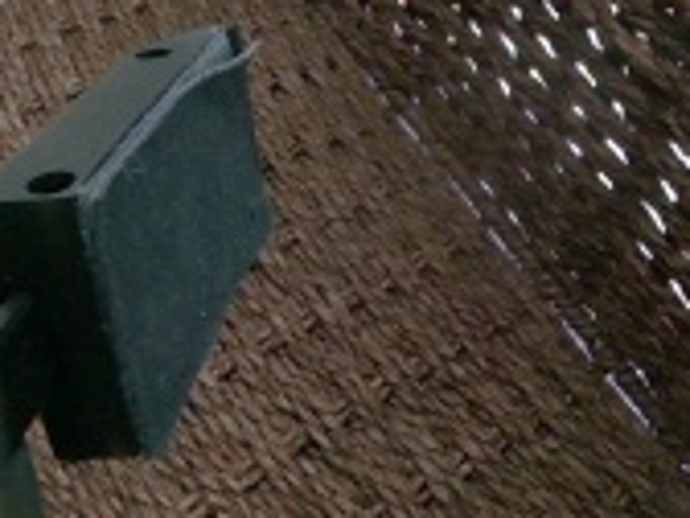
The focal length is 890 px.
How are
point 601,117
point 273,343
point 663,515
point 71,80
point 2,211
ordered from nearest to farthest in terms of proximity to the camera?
point 2,211 → point 601,117 → point 663,515 → point 273,343 → point 71,80

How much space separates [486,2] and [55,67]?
0.146 m

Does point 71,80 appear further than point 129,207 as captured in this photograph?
Yes

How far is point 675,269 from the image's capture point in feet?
0.577

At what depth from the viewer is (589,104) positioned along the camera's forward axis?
0.179m

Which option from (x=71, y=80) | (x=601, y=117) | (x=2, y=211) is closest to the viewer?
(x=2, y=211)

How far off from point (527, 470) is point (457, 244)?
6.5 cm

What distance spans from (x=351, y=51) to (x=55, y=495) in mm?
148

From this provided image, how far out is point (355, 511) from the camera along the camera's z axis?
21.6 cm

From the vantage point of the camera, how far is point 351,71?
0.280m

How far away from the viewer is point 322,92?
0.277 m

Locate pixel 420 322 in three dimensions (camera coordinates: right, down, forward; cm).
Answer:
(2.1, 1.7, 23.8)

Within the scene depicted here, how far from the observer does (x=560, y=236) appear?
0.721 feet

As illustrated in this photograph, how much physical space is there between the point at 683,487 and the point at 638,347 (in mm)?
37

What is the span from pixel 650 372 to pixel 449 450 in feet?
0.172

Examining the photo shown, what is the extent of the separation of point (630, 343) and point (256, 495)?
0.310ft

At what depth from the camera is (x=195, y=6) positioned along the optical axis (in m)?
0.298

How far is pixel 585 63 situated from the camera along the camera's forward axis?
17.4cm

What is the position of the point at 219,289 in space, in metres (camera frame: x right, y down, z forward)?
(-0.013, 0.003, 0.104)

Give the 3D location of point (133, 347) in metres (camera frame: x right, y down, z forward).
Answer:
(-0.018, 0.008, 0.086)

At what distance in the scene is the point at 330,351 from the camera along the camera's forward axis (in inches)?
9.29

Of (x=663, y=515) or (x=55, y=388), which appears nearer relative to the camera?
(x=55, y=388)

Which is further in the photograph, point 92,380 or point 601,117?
point 601,117
